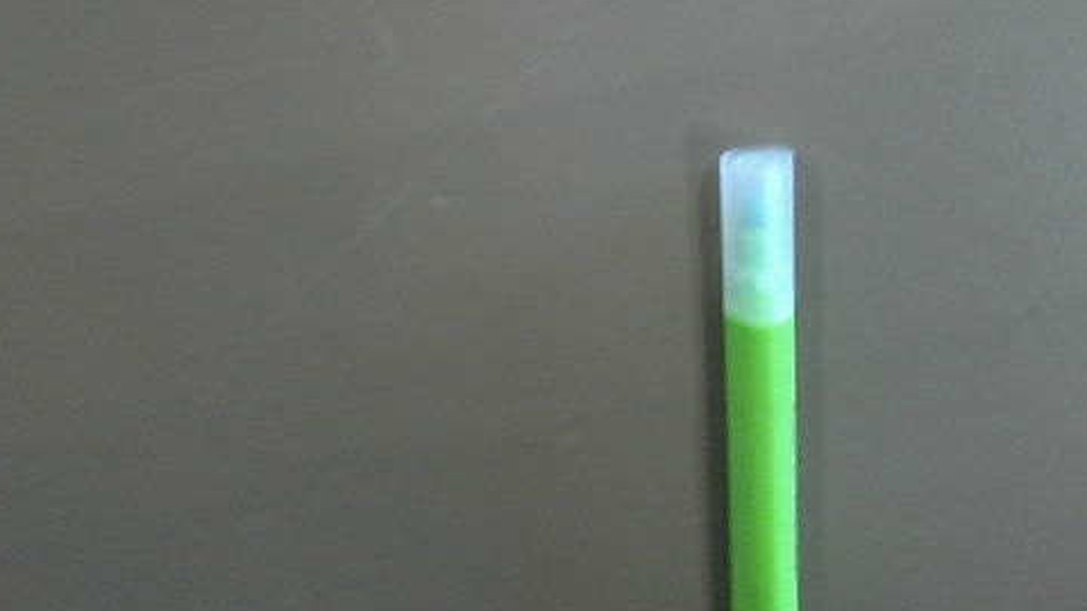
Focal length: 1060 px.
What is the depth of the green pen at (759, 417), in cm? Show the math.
True size ~ 1.7 cm
Opposite edges: (726, 418), (798, 417)
Apparent size = sqrt((798 - 726)**2 + (418 - 417)**2) = 72 px
Depth = focal length * true size / apparent size = 1060 * 1.7 / 72 = 25.0 cm
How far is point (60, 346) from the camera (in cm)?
23.3
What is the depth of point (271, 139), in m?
0.23
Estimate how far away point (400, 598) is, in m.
0.26
